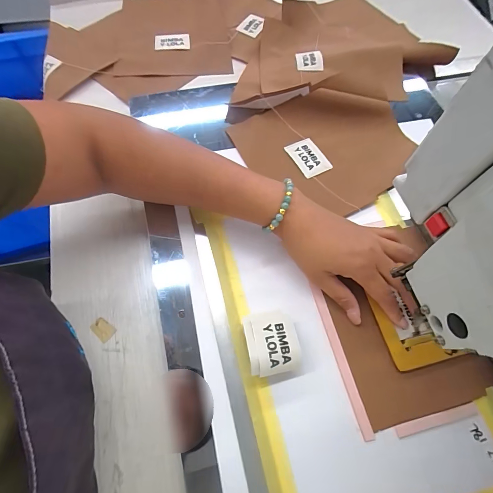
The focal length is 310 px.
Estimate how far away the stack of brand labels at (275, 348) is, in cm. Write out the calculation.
Edges: (267, 312), (279, 374)
Actual span ≈ 6.1 cm
Span in the image = √((279 − 267)² + (374 − 312)²) = 63 px
Distance = focal length × actual span ÷ span in the image = 310 × 6.1 ÷ 63 = 30.0 cm
